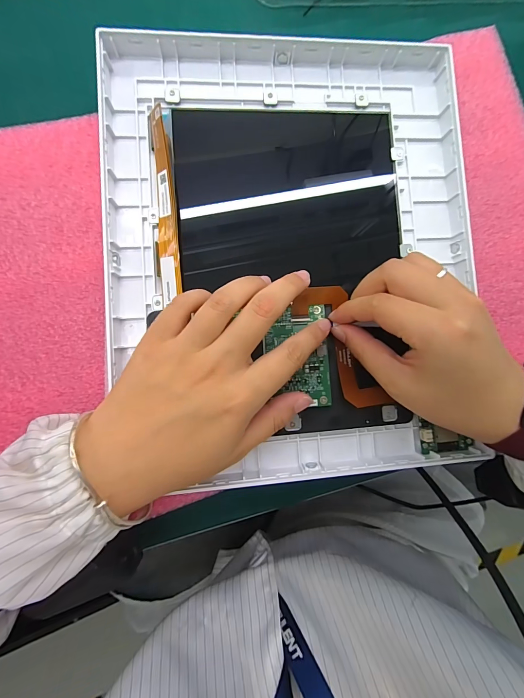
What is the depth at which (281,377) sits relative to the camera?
0.603 feet

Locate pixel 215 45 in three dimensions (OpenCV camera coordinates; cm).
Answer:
(-3.2, -21.6, 21.0)

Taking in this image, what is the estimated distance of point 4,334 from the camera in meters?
0.223

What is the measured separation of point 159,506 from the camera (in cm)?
23.2

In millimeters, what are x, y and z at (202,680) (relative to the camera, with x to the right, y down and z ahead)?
(-35, 200, 212)

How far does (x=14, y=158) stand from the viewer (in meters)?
0.220

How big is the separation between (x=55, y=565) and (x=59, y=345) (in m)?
0.132

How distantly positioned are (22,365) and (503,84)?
0.445 m

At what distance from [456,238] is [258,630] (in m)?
0.308

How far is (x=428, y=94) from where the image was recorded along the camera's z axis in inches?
9.22

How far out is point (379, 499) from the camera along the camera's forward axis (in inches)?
18.62

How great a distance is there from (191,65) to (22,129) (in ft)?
0.427

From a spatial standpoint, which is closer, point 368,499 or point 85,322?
point 85,322

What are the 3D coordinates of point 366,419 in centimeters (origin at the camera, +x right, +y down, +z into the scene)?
(7.4, 4.8, 22.7)

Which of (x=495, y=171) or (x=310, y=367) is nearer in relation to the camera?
(x=310, y=367)

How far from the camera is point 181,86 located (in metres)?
0.215

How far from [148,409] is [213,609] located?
0.563 feet

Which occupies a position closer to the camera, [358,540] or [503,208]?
[503,208]

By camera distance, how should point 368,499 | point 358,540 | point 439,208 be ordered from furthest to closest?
point 368,499, point 358,540, point 439,208

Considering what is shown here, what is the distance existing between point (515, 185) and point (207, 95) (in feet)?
0.856

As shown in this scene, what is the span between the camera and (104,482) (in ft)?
0.530

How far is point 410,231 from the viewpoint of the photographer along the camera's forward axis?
0.761 feet

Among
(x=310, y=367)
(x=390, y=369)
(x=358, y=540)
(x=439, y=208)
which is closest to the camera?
(x=390, y=369)
